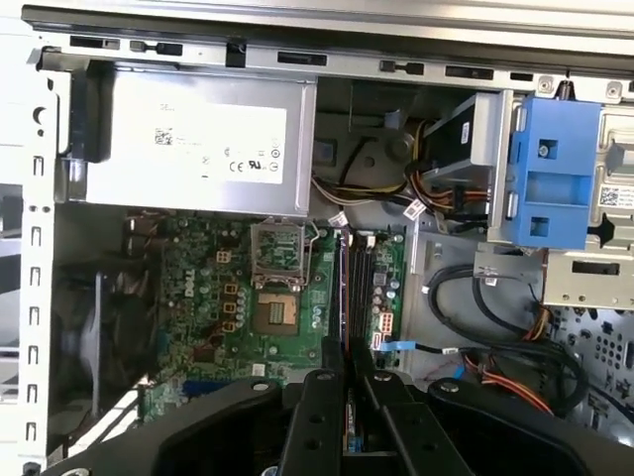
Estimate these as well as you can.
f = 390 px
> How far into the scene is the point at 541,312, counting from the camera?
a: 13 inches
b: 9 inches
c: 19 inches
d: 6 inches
a
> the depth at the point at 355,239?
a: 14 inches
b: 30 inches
a
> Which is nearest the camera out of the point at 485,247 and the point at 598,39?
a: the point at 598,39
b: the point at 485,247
a
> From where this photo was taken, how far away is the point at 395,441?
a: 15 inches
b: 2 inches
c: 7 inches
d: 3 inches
d
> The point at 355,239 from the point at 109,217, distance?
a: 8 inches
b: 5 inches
a
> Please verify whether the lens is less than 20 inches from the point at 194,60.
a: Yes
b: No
a
